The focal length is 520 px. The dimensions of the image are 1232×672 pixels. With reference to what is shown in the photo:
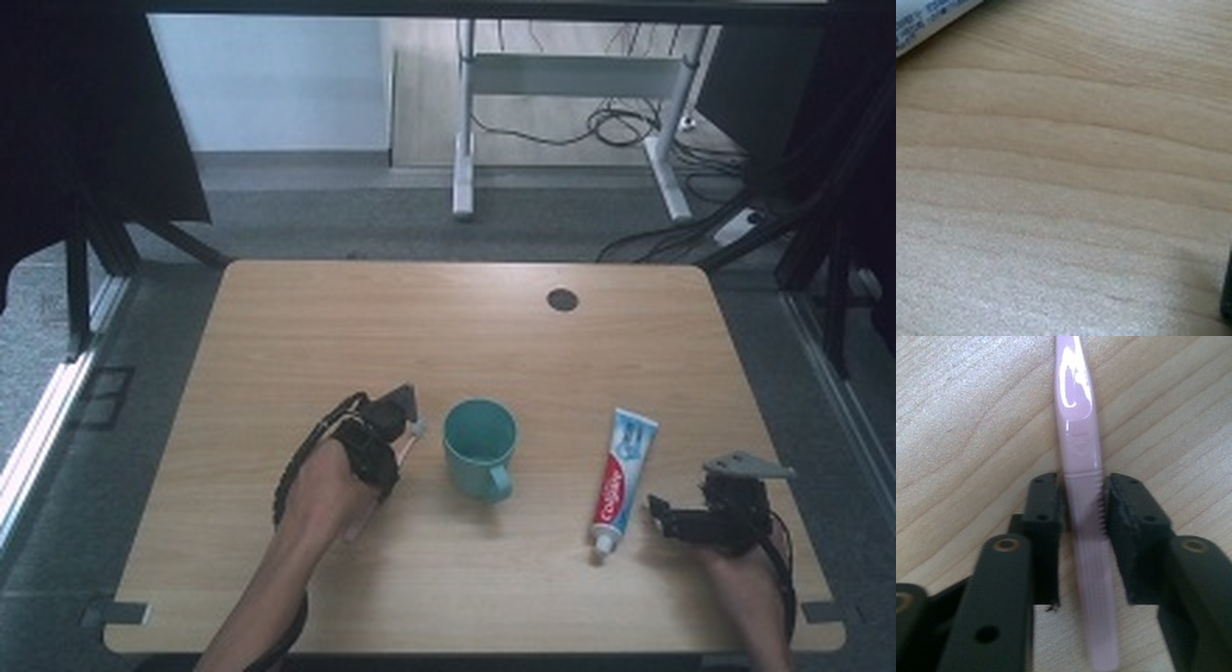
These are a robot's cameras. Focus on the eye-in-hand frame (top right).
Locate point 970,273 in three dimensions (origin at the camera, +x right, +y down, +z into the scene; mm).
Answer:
(-19, 22, 103)

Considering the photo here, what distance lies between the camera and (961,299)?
10.0cm

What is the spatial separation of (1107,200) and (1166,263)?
0.059ft

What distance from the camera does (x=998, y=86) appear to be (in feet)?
0.418

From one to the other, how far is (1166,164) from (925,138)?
0.182 ft

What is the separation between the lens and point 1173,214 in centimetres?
11.8

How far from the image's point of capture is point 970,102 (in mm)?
124

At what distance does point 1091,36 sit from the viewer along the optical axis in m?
0.140

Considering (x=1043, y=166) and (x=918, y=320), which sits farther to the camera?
(x=1043, y=166)

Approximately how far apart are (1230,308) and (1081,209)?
34 millimetres

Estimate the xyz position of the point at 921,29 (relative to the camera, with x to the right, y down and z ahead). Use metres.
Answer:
(-0.033, -0.033, 0.118)

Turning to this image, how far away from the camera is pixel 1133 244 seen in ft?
0.371

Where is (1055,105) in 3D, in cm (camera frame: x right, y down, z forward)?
(-0.3, -1.5, 12.7)

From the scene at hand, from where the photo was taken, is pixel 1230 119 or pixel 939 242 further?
pixel 1230 119

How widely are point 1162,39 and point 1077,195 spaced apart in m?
0.053

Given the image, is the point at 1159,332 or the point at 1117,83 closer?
the point at 1159,332

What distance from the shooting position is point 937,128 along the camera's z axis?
0.118 m

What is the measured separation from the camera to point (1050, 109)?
127 millimetres

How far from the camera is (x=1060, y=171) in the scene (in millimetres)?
119

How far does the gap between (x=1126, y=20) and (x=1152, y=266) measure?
0.069 m
